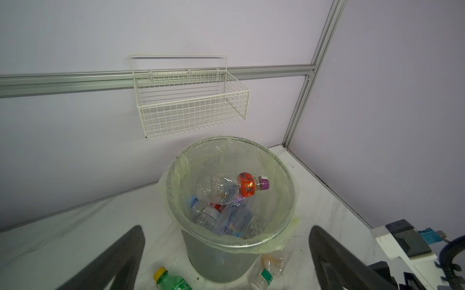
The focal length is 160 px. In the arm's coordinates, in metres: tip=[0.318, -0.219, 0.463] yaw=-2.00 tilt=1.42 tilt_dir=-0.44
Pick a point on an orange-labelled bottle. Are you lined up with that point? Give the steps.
Orange-labelled bottle: pixel (247, 186)
Going straight down, the gripper lands: below the image
Gap right in the image ≈ 0.075 m
Gap up in the image ≈ 0.217 m
Image right, in the arm's axes = (cos(yaw), sin(yaw)) = (cos(-2.00), sin(-2.00)) = (-0.416, -0.909)
Image up, in the arm's axes = (-sin(yaw), cos(yaw)) = (0.909, -0.416)
Move = gap right × image right + gap up × image up = 0.075 × (-0.416, -0.909) + 0.217 × (0.909, -0.416) = (0.166, -0.158) m
New position = tip + move = (0.318, -0.219) + (0.166, -0.158) = (0.484, -0.377) m
Distance to move = √(0.166² + (-0.158)²) = 0.229 m
Lined up (within 0.02 m)? 0.229 ≥ 0.02, so no
